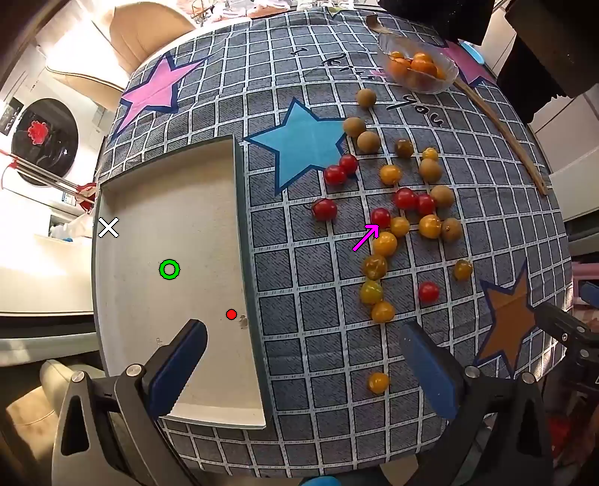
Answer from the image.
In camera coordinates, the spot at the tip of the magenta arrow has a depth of 215 millimetres.
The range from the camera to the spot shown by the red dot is 218 millimetres.
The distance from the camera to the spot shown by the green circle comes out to 227 millimetres.
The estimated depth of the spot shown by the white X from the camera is 241 millimetres.
